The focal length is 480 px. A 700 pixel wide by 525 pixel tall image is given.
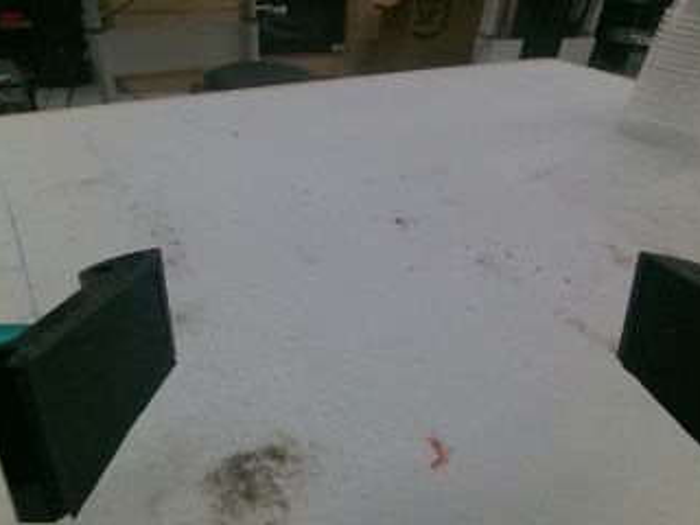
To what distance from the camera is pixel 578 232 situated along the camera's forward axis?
260 mm

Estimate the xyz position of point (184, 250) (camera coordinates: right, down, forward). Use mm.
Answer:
(-76, -6, 217)

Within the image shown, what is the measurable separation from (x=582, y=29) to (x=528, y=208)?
2729mm

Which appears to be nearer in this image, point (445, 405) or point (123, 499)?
point (123, 499)

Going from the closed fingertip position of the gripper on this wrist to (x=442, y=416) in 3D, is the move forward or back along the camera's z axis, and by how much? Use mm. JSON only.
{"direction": "forward", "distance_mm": 38}

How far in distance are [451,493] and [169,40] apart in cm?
186.3

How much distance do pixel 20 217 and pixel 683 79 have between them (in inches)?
17.82

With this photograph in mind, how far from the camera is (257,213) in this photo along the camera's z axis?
0.822 ft

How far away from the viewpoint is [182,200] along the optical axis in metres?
0.257

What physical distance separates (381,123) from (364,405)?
0.951 ft

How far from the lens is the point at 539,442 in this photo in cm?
14.5

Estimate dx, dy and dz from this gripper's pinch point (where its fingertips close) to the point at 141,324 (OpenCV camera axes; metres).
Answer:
(-0.048, 0.005, -0.028)

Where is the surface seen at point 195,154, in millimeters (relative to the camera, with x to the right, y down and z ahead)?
(-101, -71, 308)

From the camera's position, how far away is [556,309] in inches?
7.93

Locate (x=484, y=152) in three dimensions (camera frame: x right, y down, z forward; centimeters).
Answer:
(10.1, -8.3, 35.5)

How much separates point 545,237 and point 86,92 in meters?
2.009

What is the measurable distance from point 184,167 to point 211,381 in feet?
0.583

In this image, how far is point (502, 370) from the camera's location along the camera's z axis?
0.170 metres

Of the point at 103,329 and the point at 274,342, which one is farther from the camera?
the point at 274,342

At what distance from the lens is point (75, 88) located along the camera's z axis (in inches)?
73.91

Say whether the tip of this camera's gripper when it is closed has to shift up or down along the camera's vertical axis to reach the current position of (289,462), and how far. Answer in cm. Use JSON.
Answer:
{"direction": "down", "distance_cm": 5.0}

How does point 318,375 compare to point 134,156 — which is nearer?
point 318,375

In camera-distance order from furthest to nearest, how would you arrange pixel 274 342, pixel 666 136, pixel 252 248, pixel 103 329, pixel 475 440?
pixel 666 136 > pixel 252 248 > pixel 274 342 > pixel 475 440 > pixel 103 329

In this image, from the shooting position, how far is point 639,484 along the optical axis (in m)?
0.136

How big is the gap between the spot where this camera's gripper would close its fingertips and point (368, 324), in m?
0.074

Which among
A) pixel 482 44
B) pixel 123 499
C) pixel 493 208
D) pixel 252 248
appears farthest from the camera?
pixel 482 44

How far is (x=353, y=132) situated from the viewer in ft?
1.200
